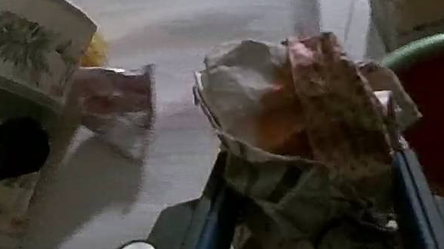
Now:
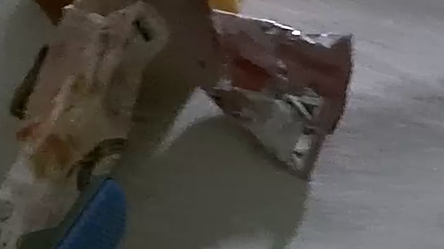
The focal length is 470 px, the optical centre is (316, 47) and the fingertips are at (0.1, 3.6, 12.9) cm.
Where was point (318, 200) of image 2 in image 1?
[148, 175]
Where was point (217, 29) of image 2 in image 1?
[77, 79]
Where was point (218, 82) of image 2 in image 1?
[81, 113]
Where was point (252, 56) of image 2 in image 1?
[99, 92]
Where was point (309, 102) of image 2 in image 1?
[138, 114]
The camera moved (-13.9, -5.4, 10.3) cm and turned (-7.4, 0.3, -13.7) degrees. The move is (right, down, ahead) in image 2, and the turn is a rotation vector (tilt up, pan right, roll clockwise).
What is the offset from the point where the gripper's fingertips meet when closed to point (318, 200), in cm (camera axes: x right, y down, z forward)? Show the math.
Match in image 1: (148, 175)
Lens distortion: too large to triangulate
Estimated depth ~ 22.3 cm
Right of the camera ~ 0.1 cm
Down from the camera ~ 7.5 cm
Offset = (right, down, depth) - fingertips = (0.1, 7.5, 22.3) - (0.1, 3.6, 12.9) = (0.0, 3.9, 9.4) cm
Would the fingertips close on that exact spot? no
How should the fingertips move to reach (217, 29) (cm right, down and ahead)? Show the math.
Match in image 1: (77, 79)
Lens distortion: too large to triangulate
Estimated depth ~ 21.4 cm
Right of the camera = (x - centre x) * depth / focal length = (217 - 316) * 21.4 / 470 = -4.5 cm
Down from the camera = (y - centre y) * depth / focal length = (29 - 47) * 21.4 / 470 = -0.8 cm
Offset = (right, down, depth) - fingertips = (-4.5, -0.8, 21.4) - (0.1, 3.6, 12.9) = (-4.6, -4.4, 8.5) cm
Would the fingertips close on that exact spot? no
